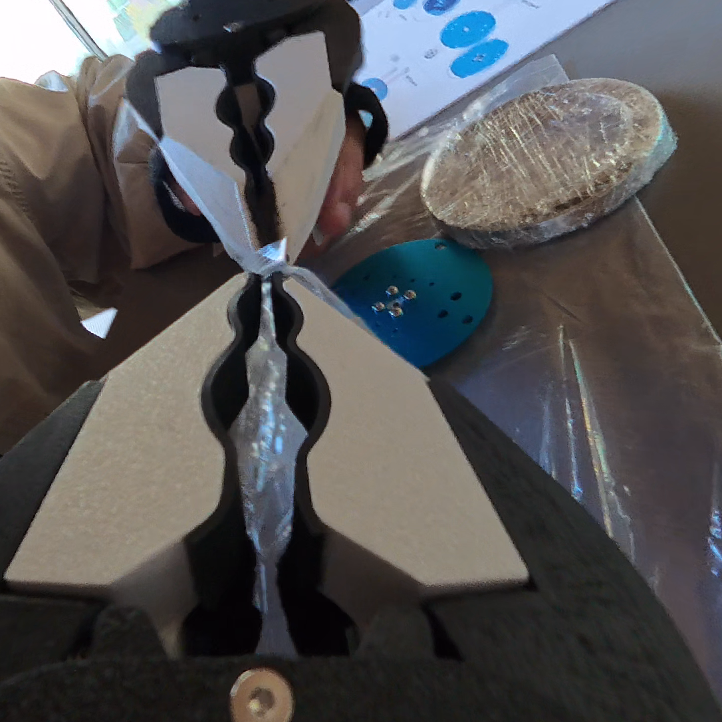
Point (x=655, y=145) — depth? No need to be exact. 22 cm
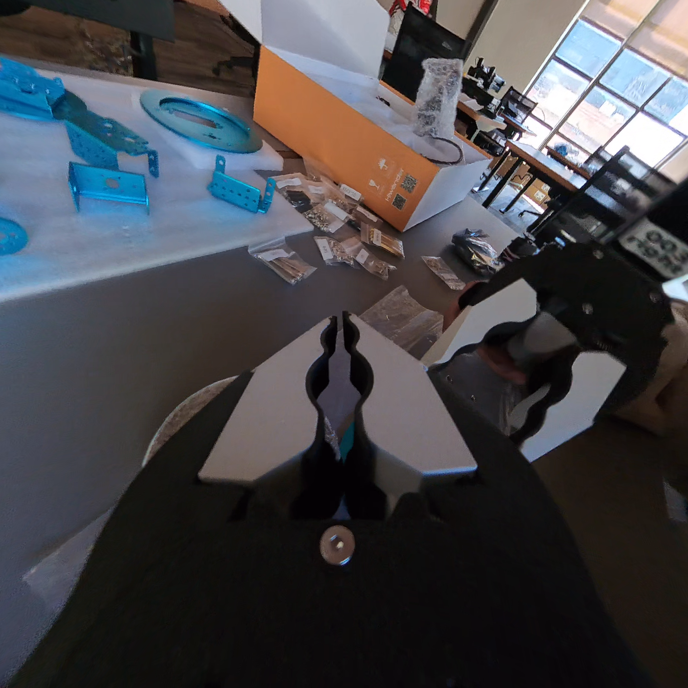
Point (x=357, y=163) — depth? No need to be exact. 38 cm
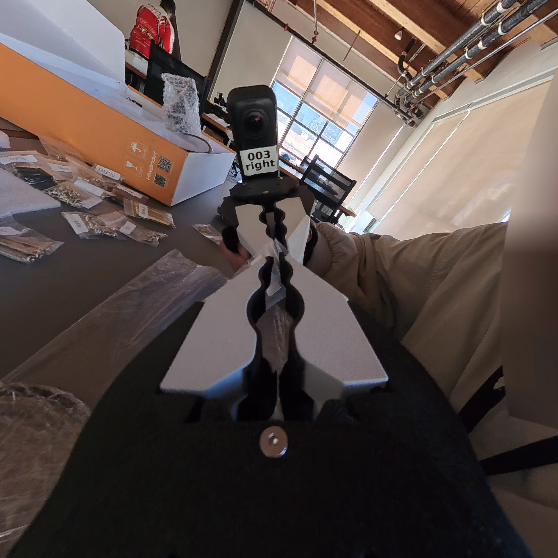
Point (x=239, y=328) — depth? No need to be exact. 8 cm
